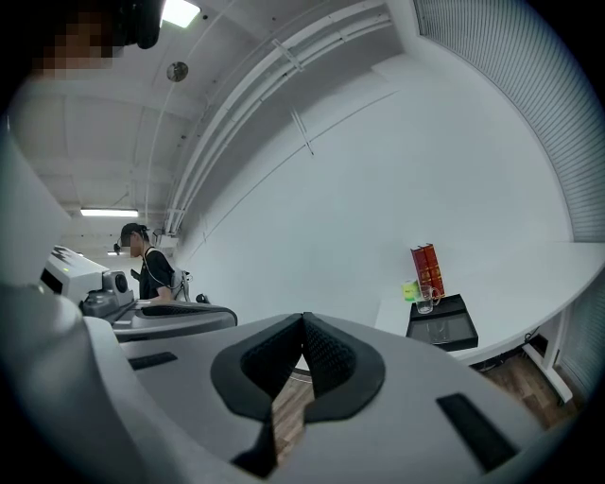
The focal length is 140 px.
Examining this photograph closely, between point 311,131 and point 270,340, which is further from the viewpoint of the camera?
point 311,131

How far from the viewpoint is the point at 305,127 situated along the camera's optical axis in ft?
3.867

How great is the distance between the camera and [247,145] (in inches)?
67.48

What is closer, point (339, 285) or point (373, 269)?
point (373, 269)

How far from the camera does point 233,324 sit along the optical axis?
0.366ft

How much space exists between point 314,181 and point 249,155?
1.179m

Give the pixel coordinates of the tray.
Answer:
(442,330)

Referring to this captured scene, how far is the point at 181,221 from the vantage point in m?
3.670

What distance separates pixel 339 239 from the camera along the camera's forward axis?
101.1cm

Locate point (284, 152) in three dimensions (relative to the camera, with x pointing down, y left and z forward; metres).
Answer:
(-0.928, 0.194, 1.329)

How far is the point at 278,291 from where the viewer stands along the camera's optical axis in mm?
1353

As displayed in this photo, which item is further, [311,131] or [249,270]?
[249,270]

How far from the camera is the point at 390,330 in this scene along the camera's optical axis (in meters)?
0.480

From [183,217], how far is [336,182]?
4644 mm

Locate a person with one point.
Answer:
(147, 266)

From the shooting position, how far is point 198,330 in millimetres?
85

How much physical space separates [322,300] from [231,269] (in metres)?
1.416

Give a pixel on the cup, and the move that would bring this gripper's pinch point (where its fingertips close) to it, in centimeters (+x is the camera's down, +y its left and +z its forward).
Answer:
(426, 300), offset (18.8, -52.4, 35.5)

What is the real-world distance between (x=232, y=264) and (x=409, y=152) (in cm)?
222.7

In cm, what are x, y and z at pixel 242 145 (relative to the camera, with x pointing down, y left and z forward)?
(-143.8, 89.1, 178.1)
